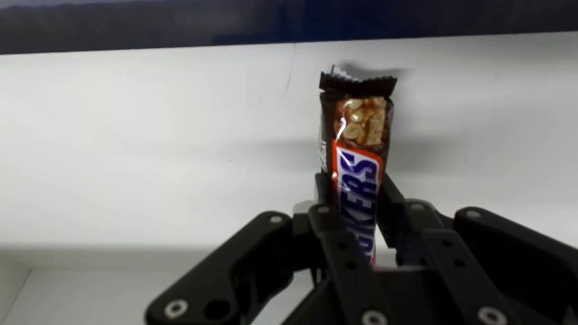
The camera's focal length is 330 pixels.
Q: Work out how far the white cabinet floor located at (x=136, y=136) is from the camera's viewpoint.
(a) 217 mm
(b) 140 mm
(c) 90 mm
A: (a) 217 mm
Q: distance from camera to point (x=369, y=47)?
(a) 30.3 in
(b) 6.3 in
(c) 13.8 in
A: (b) 6.3 in
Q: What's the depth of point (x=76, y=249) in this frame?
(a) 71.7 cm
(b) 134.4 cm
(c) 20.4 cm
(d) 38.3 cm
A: (d) 38.3 cm
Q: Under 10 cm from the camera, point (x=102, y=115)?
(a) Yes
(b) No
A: (b) No
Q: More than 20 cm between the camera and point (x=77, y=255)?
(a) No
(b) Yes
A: (b) Yes
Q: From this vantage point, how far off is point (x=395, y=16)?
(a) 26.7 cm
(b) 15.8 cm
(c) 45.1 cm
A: (b) 15.8 cm
